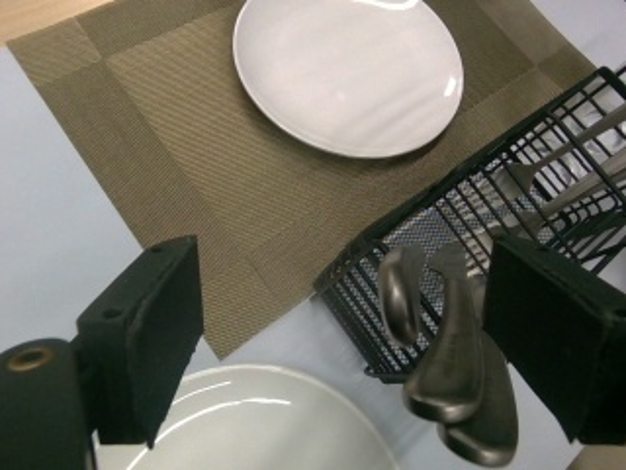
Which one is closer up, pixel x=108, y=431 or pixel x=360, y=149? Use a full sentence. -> Measured from the camera, the closer of pixel x=108, y=431 and pixel x=360, y=149 is pixel x=108, y=431.
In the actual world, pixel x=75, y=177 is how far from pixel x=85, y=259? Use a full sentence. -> The Euclidean distance from pixel x=75, y=177 to pixel x=85, y=259 measures 6.3cm.
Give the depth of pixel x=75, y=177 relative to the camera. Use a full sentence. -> Relative to the camera, pixel x=75, y=177 sits at a depth of 30.3cm.
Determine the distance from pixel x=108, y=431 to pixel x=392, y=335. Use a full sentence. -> From pixel x=108, y=431 to pixel x=392, y=335 it is 5.5cm.
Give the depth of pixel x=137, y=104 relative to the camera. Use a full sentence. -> Pixel x=137, y=104 lies at roughly 33.1cm from the camera.
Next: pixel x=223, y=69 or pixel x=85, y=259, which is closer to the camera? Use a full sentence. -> Between pixel x=223, y=69 and pixel x=85, y=259, the one closer to the camera is pixel x=85, y=259.
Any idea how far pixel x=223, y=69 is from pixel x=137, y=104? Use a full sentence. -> Taking depth into account, pixel x=223, y=69 and pixel x=137, y=104 are 7.8cm apart.
